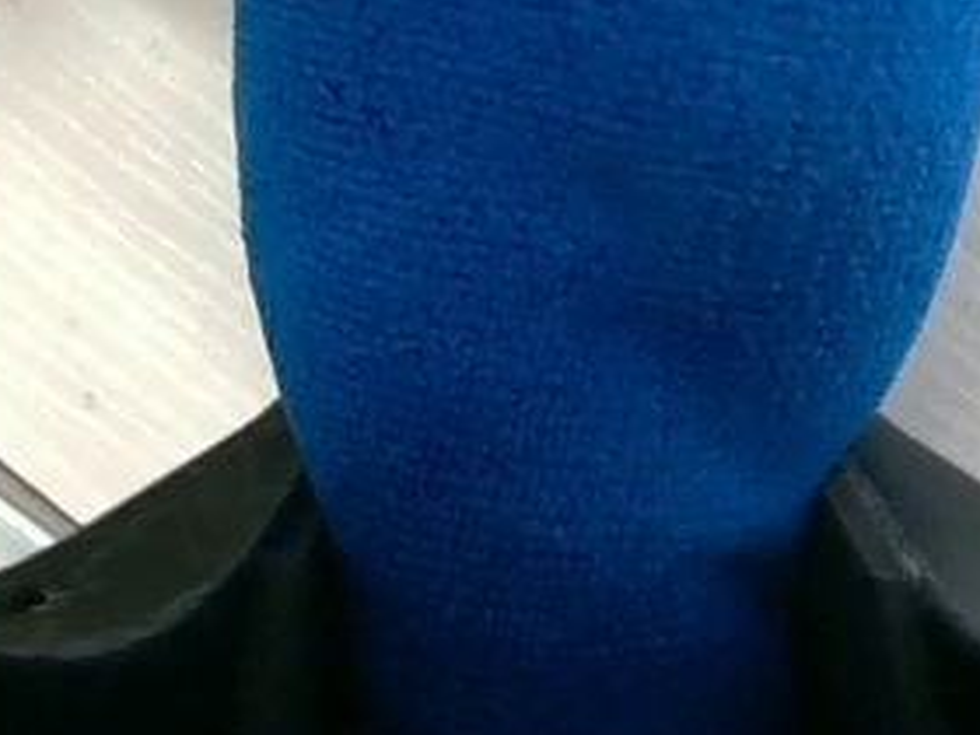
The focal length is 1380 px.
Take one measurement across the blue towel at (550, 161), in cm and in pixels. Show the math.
True span ≈ 4.9 cm
Opposite edges: (243, 161), (971, 161)
Span in the image = 971 − 243 = 728 px
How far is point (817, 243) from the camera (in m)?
0.088
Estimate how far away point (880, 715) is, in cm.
7.4
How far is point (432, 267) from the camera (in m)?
0.087
